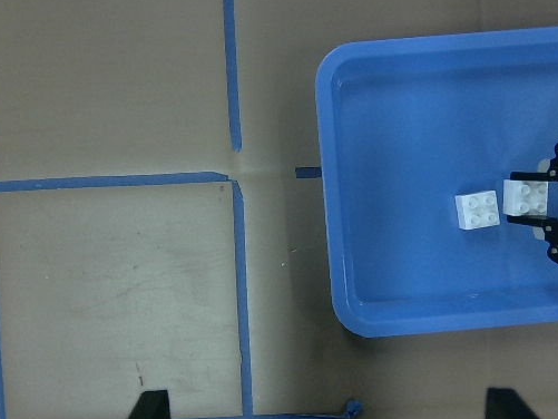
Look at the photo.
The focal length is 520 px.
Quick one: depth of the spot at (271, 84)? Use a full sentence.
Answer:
The camera depth at the spot at (271, 84) is 49.2 centimetres.
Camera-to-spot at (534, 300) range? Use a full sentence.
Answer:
Looking through the camera, the spot at (534, 300) is about 48.7 centimetres away.
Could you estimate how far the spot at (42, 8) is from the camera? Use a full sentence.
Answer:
From where the picture was taken, the spot at (42, 8) is about 48.9 centimetres away.
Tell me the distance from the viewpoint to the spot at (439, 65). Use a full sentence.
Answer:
The depth of the spot at (439, 65) is 48.2 centimetres.
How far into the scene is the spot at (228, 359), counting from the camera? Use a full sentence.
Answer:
Judging by eye, the spot at (228, 359) is 50.7 centimetres from the camera.
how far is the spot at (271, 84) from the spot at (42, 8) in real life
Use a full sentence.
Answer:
Taking depth into account, the spot at (42, 8) and the spot at (271, 84) are 22.5 centimetres apart.
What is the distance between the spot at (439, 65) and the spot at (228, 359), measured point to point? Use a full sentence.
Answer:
The spot at (439, 65) and the spot at (228, 359) are 34.7 centimetres apart.
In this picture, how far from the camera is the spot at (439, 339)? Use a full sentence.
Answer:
The spot at (439, 339) is at a depth of 50.4 centimetres.
